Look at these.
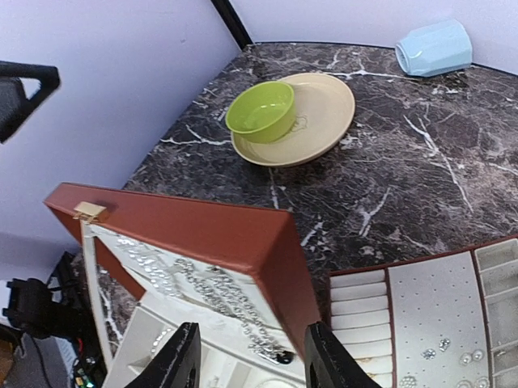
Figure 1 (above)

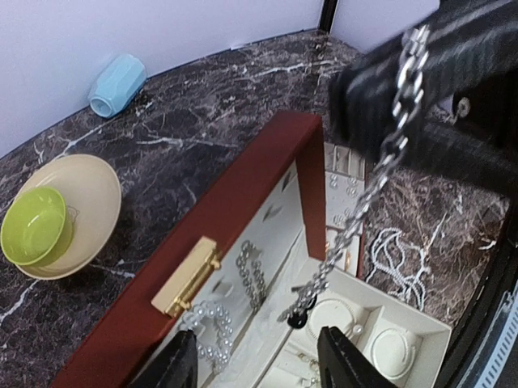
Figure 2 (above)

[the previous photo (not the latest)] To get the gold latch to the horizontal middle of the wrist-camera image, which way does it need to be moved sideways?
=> right
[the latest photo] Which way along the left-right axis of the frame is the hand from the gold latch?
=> right
